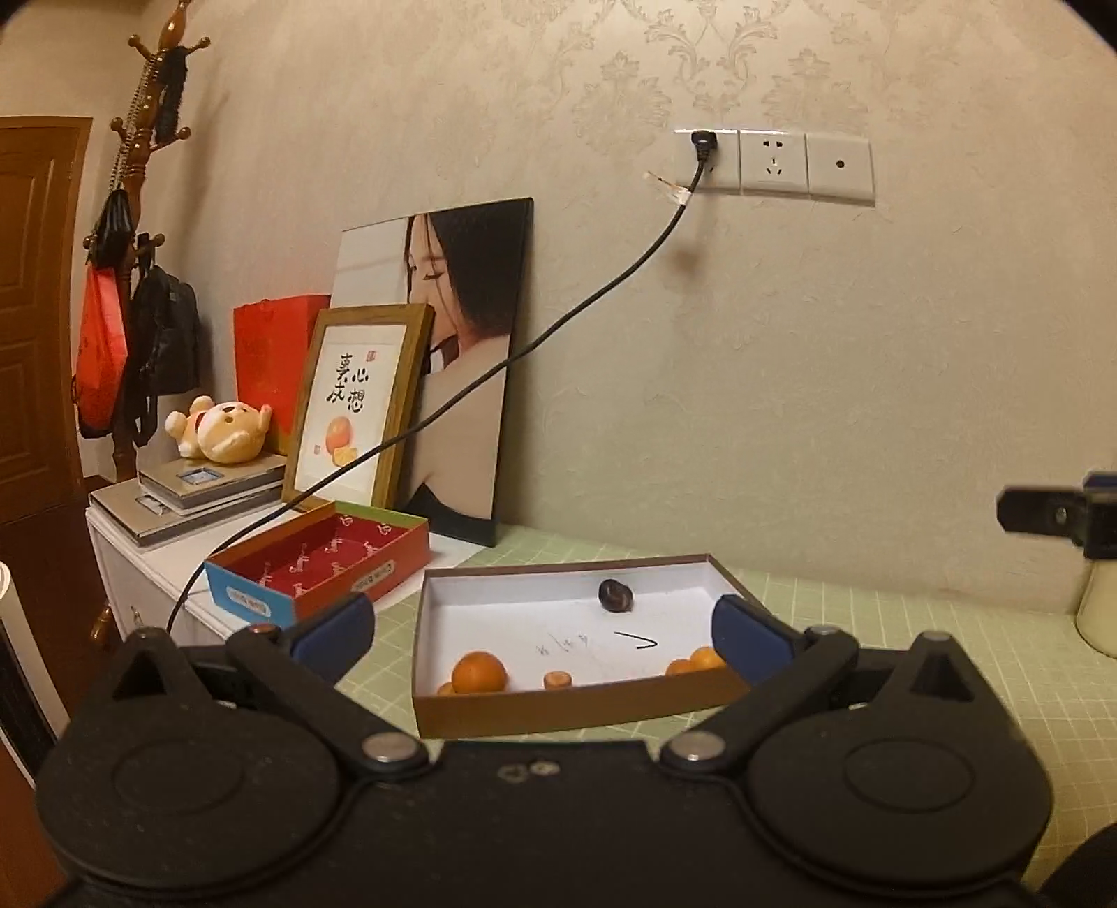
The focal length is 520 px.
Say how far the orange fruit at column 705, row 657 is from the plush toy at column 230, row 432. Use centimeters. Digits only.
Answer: 85.1
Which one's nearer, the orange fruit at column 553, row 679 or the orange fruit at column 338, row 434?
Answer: orange fruit at column 553, row 679
